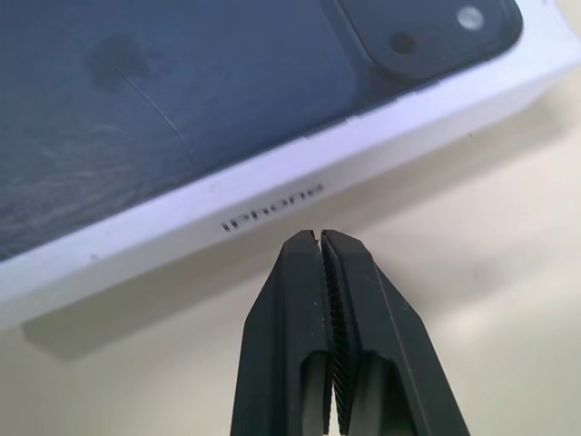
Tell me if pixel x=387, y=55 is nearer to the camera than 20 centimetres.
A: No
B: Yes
B
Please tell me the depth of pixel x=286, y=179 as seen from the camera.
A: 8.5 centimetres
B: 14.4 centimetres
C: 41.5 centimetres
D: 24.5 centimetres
A
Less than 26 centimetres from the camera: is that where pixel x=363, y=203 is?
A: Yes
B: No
A
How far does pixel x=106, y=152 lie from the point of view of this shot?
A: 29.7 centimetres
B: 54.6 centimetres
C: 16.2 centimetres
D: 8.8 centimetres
D
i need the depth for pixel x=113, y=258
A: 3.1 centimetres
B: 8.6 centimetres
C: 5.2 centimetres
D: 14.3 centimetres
B
